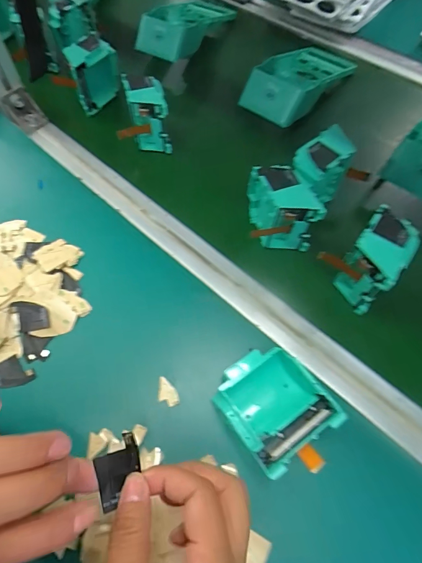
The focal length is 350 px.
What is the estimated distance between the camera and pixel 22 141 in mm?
450

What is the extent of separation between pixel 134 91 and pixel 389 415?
16.50 inches

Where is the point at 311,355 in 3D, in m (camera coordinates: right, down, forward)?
(0.090, 0.067, 0.332)

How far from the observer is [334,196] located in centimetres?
41.7

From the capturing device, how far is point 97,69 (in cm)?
44.5

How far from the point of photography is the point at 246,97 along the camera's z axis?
17.84 inches

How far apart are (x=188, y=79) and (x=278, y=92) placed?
16.9 cm

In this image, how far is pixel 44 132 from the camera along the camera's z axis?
1.501ft

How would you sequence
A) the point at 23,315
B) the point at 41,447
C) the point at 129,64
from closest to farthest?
the point at 41,447
the point at 23,315
the point at 129,64

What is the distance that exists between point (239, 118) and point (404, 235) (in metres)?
0.309

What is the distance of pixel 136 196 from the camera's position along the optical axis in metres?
0.415

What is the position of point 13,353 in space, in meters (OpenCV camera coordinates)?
(-0.187, 0.067, 0.326)

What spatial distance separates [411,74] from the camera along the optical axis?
53.3cm

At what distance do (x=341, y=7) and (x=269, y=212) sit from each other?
41.5cm

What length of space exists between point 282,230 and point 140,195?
174mm

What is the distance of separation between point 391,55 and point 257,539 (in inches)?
25.47

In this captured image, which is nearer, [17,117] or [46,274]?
[46,274]

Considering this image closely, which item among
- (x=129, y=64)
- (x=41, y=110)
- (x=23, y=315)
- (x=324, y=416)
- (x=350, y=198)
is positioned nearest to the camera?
(x=324, y=416)

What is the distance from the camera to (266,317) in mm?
353

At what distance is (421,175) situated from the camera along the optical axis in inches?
15.62

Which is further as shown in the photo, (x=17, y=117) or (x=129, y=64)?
(x=129, y=64)

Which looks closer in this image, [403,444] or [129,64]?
[403,444]

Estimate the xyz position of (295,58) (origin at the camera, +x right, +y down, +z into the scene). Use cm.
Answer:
(12.0, -32.3, 50.9)
